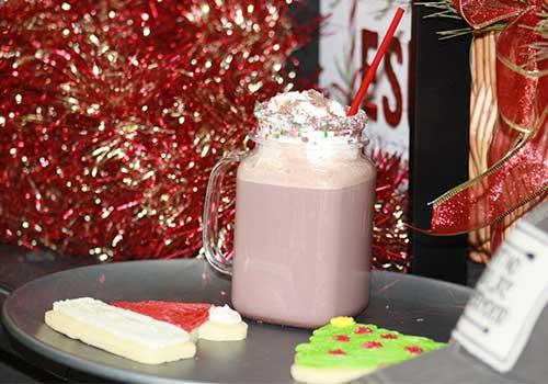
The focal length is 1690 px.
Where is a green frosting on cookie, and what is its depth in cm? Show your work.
Position in the image: (361, 347)
Edges: (295, 349), (444, 343)
Apparent size = √((444 - 295)² + (349 - 343)²) = 149 px
Actual size ≈ 8.5 cm
Distance from the camera = focal length × actual size / apparent size = 1690 × 8.5 / 149 = 96.4 cm
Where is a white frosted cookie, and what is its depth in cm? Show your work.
Position in the image: (120, 330)
Edges: (46, 312), (195, 352)
Apparent size = √((195 - 46)² + (352 - 312)²) = 154 px
Actual size ≈ 8.9 cm
Distance from the camera = focal length × actual size / apparent size = 1690 × 8.9 / 154 = 97.7 cm
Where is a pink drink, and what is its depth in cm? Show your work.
Position in the image: (297, 213)
Edges: (288, 323), (310, 90)
Apparent size = √((310 - 288)² + (323 - 90)²) = 234 px
Actual size ≈ 13.9 cm
Distance from the camera = focal length × actual size / apparent size = 1690 × 13.9 / 234 = 100.4 cm
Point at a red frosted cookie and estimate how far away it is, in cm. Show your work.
Position in the image: (194, 318)
Edges: (113, 303), (247, 329)
Apparent size = √((247 - 113)² + (329 - 303)²) = 136 px
Actual size ≈ 8.1 cm
Distance from the camera = focal length × actual size / apparent size = 1690 × 8.1 / 136 = 100.7 cm
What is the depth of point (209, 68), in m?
1.337
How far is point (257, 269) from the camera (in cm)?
102.6
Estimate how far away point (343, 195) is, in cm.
100.2
